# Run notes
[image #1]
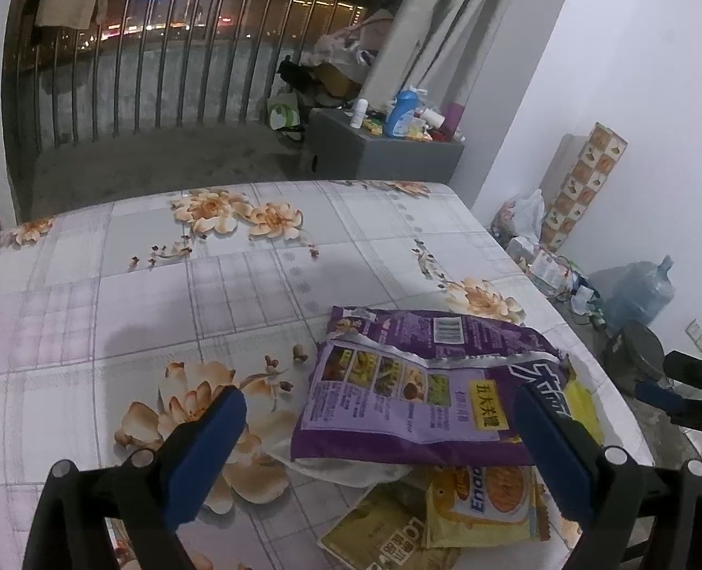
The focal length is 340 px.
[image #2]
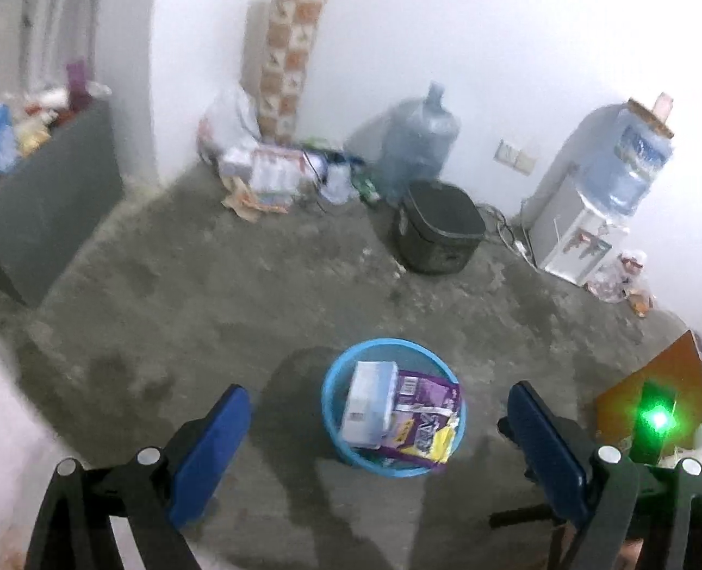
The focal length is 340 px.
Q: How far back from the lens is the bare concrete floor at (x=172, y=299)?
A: 81.8 cm
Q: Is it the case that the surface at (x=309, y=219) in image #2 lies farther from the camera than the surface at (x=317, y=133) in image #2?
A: no
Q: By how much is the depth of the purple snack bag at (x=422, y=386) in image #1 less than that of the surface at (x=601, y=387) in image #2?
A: 68.3 cm
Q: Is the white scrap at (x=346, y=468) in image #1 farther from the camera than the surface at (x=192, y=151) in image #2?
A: no
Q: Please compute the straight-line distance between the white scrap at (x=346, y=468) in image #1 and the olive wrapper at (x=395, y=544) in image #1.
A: 6.9 cm
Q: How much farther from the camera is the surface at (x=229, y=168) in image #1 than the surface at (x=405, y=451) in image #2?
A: 105.5 cm
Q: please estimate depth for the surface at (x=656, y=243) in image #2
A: 112.0 cm
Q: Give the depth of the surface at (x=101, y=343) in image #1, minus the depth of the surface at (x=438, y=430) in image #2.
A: -27.3 cm
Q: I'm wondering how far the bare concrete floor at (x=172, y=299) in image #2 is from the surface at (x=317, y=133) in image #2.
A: 97.2 cm
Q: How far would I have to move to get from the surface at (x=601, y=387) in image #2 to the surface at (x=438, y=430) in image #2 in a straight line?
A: 85.2 cm
